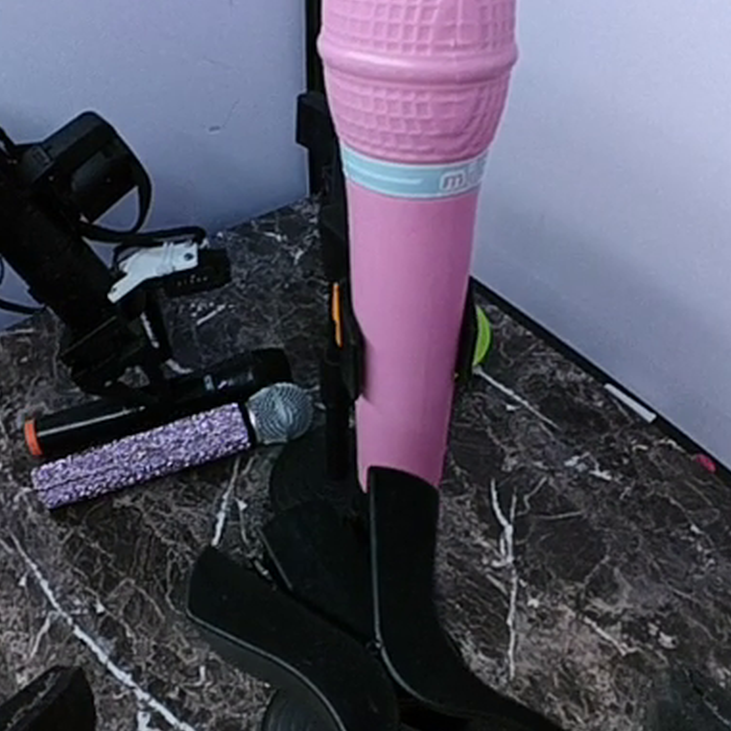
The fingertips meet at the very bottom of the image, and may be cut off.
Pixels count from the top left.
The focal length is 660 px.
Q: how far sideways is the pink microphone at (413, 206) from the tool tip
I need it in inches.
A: right: 0.4
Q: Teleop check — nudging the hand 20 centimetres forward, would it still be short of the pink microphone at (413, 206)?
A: no
